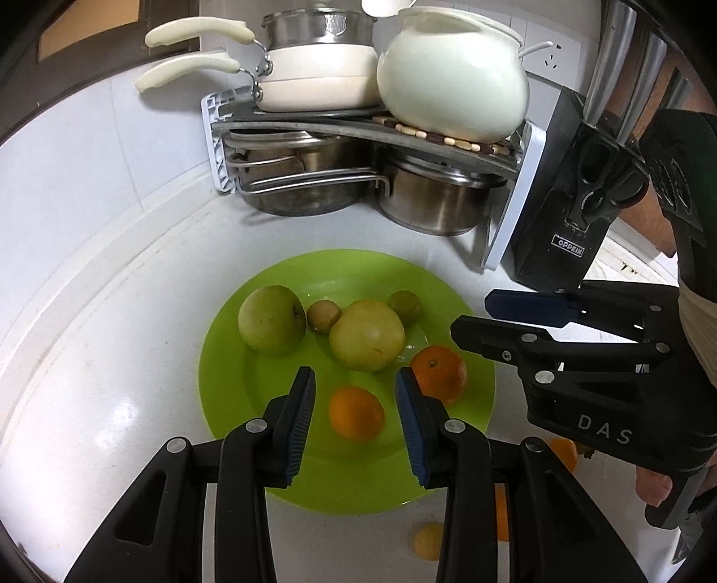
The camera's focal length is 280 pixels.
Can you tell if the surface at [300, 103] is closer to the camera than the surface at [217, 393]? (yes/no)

No

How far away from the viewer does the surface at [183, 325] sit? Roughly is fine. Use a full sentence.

The distance between the lens and the surface at [183, 325] is 219 mm.

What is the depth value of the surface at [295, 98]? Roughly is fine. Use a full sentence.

The camera sees the surface at [295, 98] at a depth of 236 mm.

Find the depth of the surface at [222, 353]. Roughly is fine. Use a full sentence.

Relative to the camera, the surface at [222, 353] sits at a depth of 186 mm.

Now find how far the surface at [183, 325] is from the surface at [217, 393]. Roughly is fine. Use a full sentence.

Between the surface at [217, 393] and the surface at [183, 325], the distance is 94 mm.

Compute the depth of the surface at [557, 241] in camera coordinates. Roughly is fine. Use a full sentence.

Along the camera's viewing axis, the surface at [557, 241] is 226 mm out.

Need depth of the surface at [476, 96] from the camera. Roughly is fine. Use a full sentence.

The distance from the camera to the surface at [476, 96] is 161 mm.

